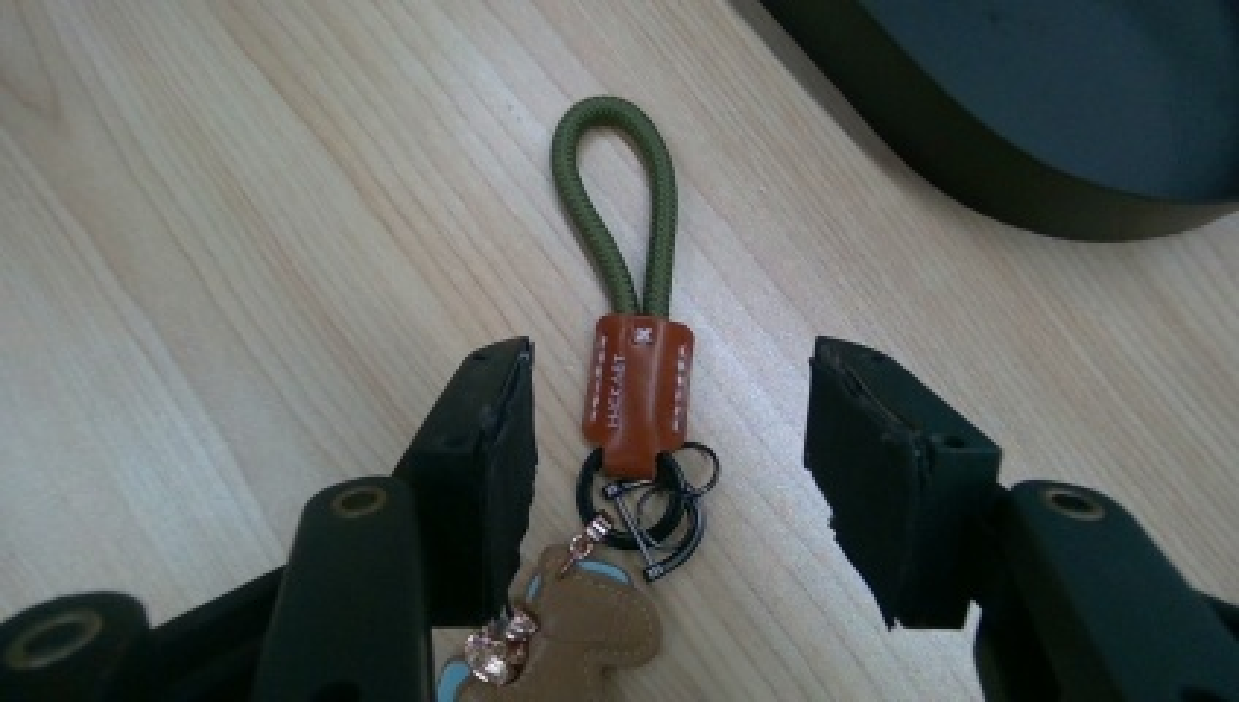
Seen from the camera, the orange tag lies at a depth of 15.6 centimeters.
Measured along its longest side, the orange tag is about 4.0 centimeters.
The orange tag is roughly 2.4 centimeters across.
